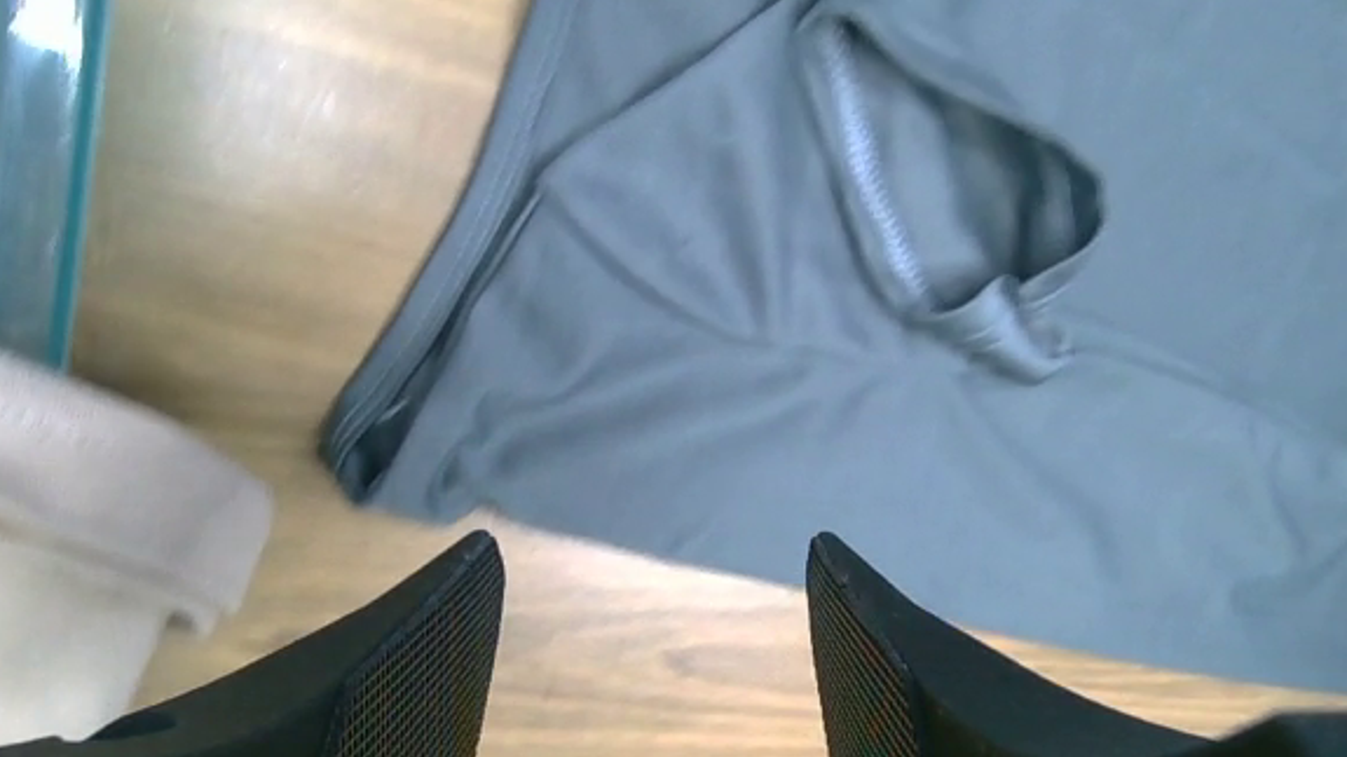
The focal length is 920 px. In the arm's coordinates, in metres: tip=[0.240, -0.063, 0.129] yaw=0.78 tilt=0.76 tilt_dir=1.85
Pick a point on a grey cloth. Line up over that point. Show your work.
Grey cloth: pixel (959, 214)
Spot straight below the gripper: (491, 417)
Error right in the picture: about 0.155 m
Error up in the picture: about 0.054 m
Picture right, in the arm's axes = (cos(yaw), sin(yaw)) = (cos(0.78), sin(0.78)) = (0.711, 0.703)
Picture up, in the arm's axes = (-sin(yaw), cos(yaw)) = (-0.703, 0.711)
Move = error right * picture right + error up * picture up = 0.155 * (0.711, 0.703) + 0.054 * (-0.703, 0.711) = (0.072, 0.147) m
Target = tip + move = (0.240, -0.063) + (0.072, 0.147) = (0.312, 0.084) m
Length of the move = sqrt(0.072^2 + 0.147^2) = 0.164 m
Lined up before the move (within 0.02 m)? 0.164 >= 0.02, so no
